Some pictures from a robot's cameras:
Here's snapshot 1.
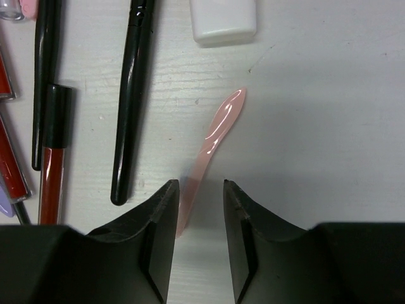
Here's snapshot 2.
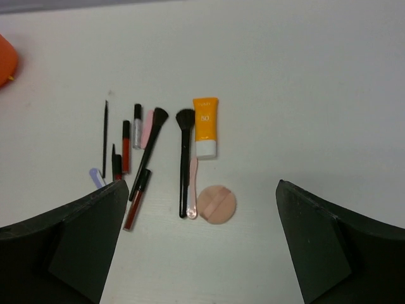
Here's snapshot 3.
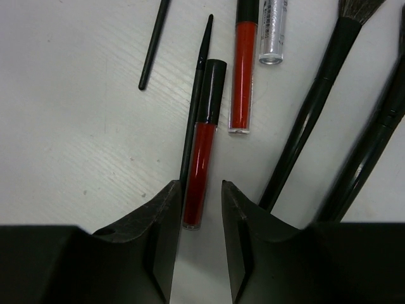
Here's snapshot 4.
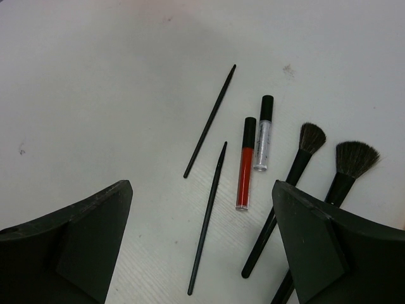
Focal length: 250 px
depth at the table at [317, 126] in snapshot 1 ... 14 cm
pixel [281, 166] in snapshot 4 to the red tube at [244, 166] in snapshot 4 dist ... 4 cm
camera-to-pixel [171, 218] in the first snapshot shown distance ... 12 cm
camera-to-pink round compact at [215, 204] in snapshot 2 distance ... 38 cm
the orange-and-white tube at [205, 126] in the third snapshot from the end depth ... 42 cm
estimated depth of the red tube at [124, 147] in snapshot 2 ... 44 cm
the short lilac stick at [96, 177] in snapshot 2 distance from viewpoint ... 43 cm
